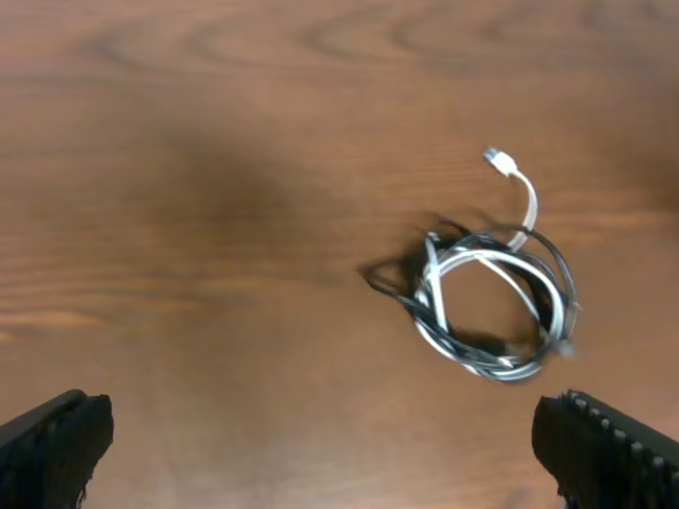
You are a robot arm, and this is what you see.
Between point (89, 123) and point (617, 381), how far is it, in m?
From point (617, 381) to point (89, 123) it is 0.491 m.
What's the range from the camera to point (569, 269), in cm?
The camera is separated from point (569, 269) by 41.3 cm.
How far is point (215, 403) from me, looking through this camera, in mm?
The depth of point (215, 403) is 323 mm.
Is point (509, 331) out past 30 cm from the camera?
Yes
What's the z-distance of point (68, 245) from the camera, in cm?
The range from the camera to point (68, 245) is 34.2 cm.
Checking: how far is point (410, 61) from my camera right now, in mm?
In camera coordinates, point (410, 61) has a depth of 464 mm.
